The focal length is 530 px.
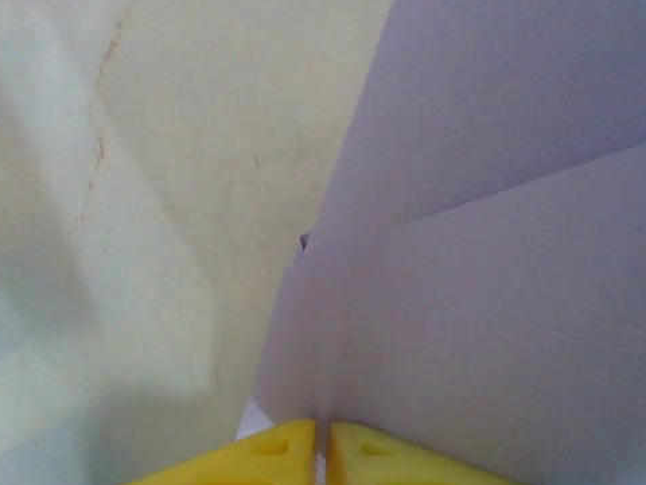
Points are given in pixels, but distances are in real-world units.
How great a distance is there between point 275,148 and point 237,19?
0.02 m

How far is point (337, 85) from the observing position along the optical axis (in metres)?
0.08

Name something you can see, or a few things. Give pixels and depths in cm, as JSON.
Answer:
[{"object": "folded lavender paper", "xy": [528, 270], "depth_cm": 6.6}]

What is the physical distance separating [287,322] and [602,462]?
51 mm

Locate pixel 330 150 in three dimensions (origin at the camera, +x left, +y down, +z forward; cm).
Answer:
(-0.1, -1.4, 8.0)

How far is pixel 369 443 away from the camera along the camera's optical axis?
8.0cm

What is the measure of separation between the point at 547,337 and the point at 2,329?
6.28 inches

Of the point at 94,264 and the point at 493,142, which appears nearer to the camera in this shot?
the point at 493,142

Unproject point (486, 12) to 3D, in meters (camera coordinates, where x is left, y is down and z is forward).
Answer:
(-0.019, -0.027, 0.063)

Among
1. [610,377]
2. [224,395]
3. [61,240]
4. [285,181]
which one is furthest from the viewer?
[61,240]

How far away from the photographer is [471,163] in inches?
2.65

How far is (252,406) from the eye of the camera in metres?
0.10

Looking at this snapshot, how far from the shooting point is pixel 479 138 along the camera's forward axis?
66 mm

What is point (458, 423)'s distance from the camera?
0.247 feet

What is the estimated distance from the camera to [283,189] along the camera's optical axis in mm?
86

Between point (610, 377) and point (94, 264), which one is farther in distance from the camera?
point (94, 264)

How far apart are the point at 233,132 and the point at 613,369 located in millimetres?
66

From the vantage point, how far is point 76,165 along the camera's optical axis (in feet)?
0.39
